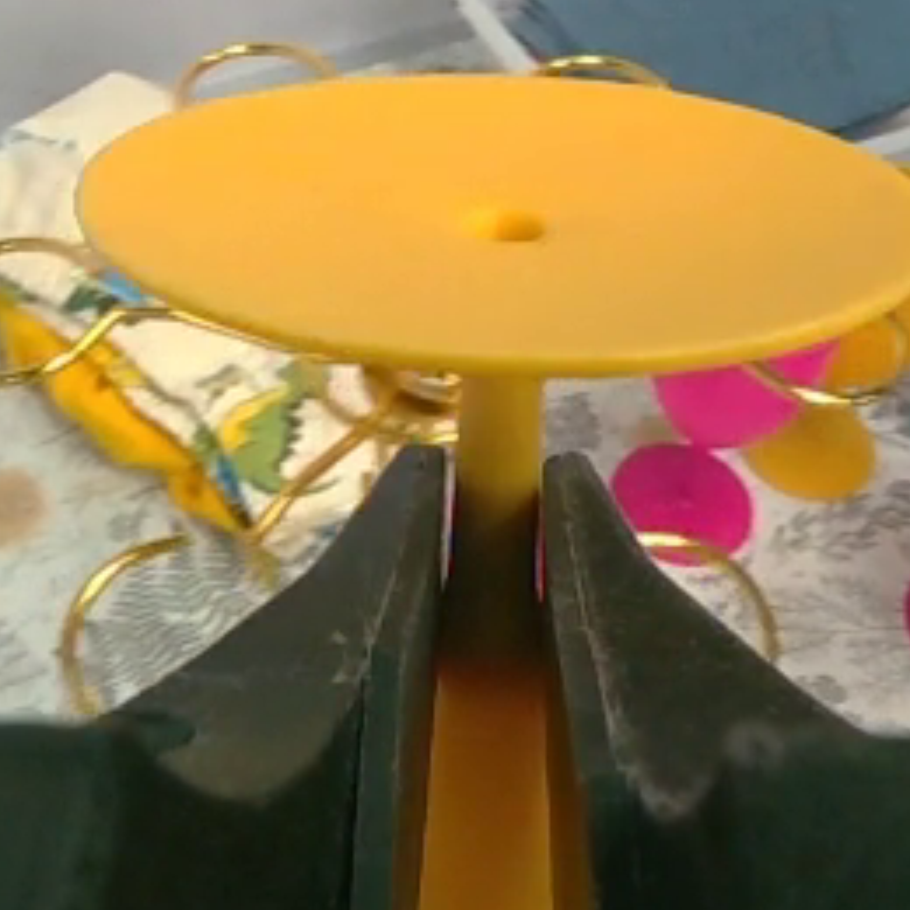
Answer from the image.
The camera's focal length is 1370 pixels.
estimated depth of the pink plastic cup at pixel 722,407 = 0.582 meters
